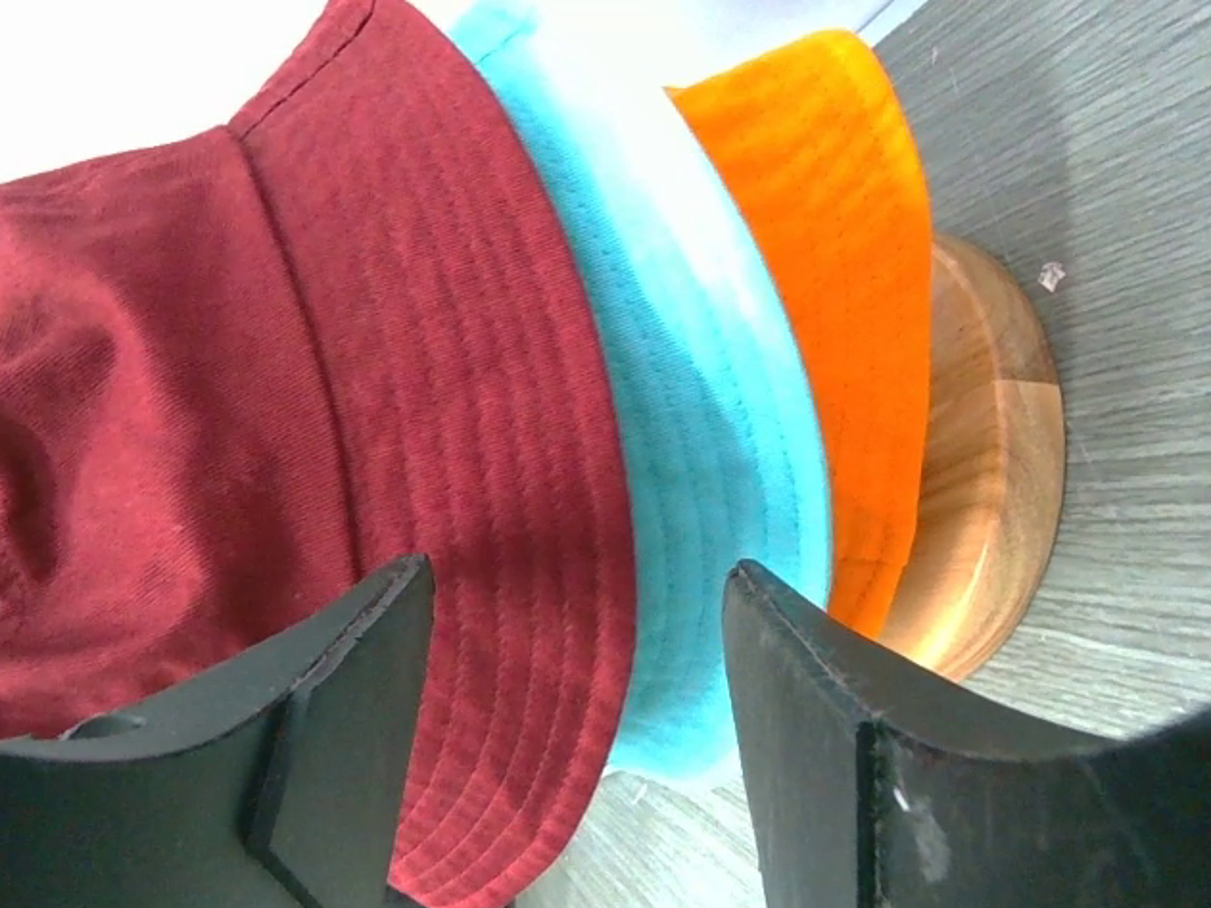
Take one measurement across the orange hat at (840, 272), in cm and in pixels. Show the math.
Real size ≈ 10.6 cm
Endpoints: (773, 53), (916, 519)
Apparent size = √((916 - 773)² + (519 - 53)²) = 487 px
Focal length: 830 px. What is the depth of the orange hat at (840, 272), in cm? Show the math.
Distance = focal length × real size / apparent size = 830 × 10.6 / 487 = 18.1 cm
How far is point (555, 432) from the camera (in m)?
0.157
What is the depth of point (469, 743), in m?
0.177
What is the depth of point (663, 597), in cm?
16.9
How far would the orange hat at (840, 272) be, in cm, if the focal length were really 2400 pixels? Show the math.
Distance = focal length × real size / apparent size = 2400 × 10.6 / 487 = 52.2 cm
